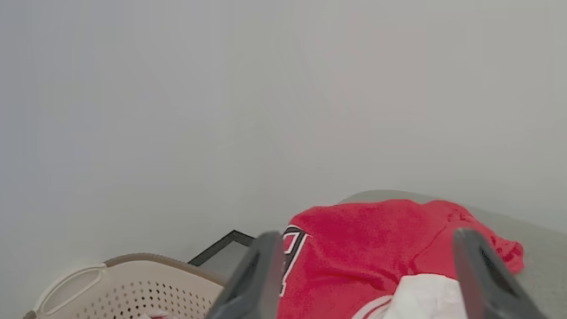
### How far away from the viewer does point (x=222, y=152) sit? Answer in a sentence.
Looking through the camera, point (x=222, y=152) is about 900 mm away.

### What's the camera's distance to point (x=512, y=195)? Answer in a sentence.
The depth of point (x=512, y=195) is 585 mm.

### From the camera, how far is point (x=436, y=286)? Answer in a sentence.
The photo places point (x=436, y=286) at a depth of 263 mm.

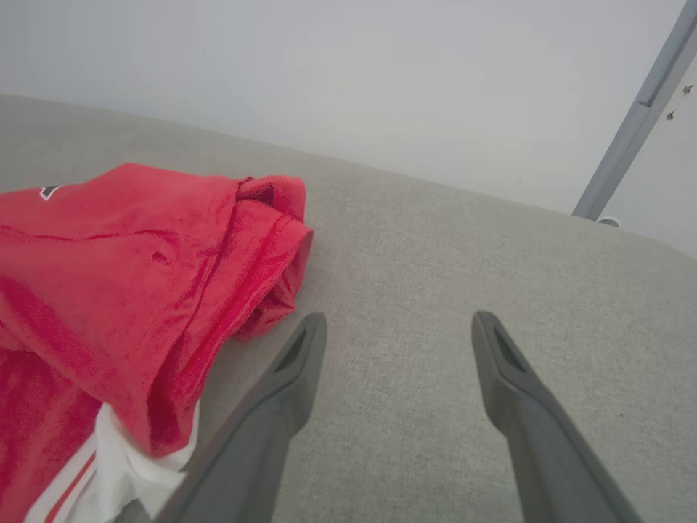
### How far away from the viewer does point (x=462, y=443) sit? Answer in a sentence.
Looking through the camera, point (x=462, y=443) is about 199 mm away.

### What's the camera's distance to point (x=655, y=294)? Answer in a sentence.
The depth of point (x=655, y=294) is 299 mm.

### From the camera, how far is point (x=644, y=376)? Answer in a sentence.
The photo places point (x=644, y=376) at a depth of 232 mm.

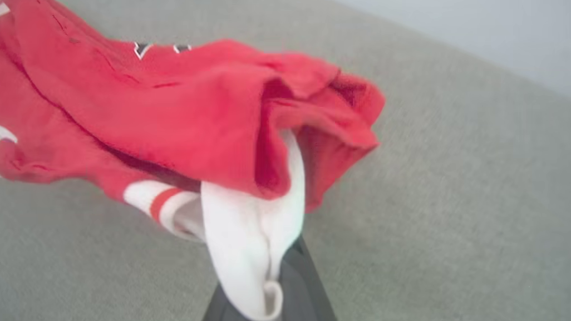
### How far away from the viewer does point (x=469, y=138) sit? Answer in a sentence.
Looking through the camera, point (x=469, y=138) is about 260 mm away.

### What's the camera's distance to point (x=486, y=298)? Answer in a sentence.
The depth of point (x=486, y=298) is 202 mm.

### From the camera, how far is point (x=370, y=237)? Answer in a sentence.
The photo places point (x=370, y=237) at a depth of 215 mm.

